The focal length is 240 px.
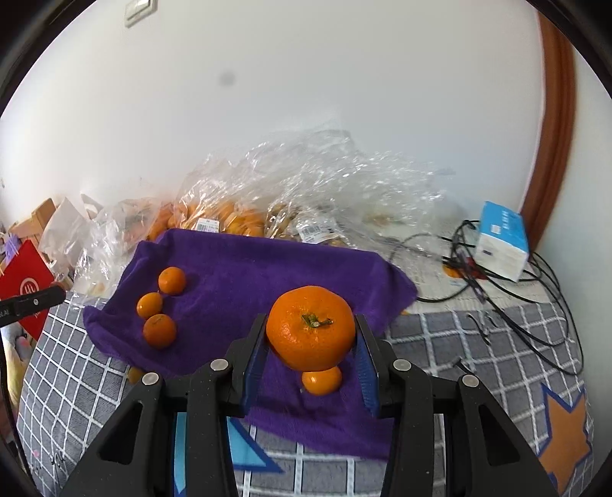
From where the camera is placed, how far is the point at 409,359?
207 mm

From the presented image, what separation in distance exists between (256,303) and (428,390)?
230 mm

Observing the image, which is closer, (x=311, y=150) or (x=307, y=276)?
(x=307, y=276)

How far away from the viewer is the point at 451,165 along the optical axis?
34.5cm

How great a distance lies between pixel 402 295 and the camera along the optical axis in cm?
26.0

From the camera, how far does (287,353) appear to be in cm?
9.3

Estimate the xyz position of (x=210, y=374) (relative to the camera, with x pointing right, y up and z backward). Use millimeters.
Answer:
(-34, -39, -69)

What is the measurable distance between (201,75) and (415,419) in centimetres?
48.5

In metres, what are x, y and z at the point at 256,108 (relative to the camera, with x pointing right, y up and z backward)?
(-0.089, 0.253, -0.325)

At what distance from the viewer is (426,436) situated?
0.141 ft

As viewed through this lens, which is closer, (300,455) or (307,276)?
(300,455)

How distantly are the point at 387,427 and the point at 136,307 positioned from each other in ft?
1.078

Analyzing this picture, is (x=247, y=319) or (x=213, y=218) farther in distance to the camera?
(x=213, y=218)

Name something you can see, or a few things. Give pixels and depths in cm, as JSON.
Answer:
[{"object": "blue-and-white box", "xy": [502, 244], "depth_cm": 25.5}]

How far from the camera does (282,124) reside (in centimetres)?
34.3

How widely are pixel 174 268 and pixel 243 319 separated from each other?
12.2 centimetres

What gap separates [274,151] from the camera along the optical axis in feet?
1.155

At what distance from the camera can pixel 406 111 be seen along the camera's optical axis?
0.302 m
